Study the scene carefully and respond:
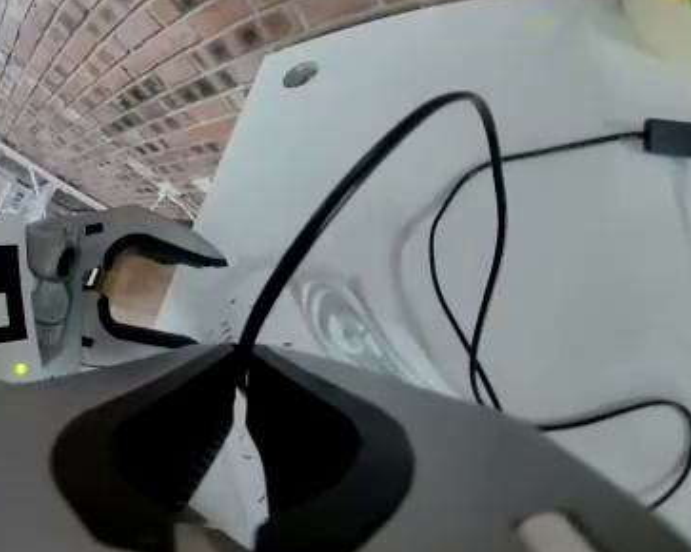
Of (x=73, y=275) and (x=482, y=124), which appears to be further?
(x=482, y=124)

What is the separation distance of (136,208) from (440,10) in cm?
44.1

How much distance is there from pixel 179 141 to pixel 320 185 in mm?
659

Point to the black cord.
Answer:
[347, 183]

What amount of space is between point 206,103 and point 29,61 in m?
0.579

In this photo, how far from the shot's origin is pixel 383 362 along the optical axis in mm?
191

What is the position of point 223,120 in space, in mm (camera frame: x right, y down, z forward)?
(-277, -369, 573)

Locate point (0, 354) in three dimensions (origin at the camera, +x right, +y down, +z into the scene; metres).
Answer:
(-0.153, 0.052, 0.075)

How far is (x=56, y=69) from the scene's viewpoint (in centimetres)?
35.8

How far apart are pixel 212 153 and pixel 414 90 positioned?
0.658 metres

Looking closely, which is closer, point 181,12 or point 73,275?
point 73,275

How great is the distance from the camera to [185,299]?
28.1 centimetres

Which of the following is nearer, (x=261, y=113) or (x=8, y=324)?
(x=8, y=324)

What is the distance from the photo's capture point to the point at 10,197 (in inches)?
49.92

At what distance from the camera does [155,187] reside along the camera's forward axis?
39.64 inches

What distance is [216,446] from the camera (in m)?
0.102

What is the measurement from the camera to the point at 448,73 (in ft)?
0.874

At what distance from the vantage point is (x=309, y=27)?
13.53 inches
